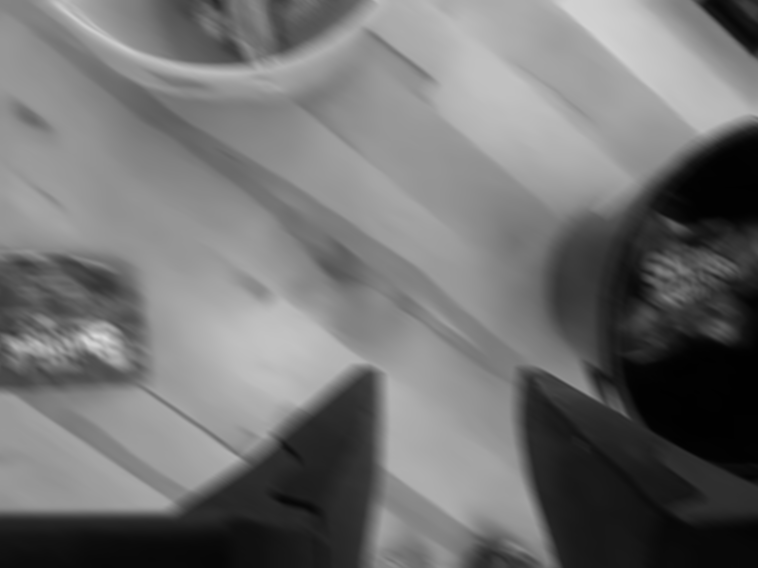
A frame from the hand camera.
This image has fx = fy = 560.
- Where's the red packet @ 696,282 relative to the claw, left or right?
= right
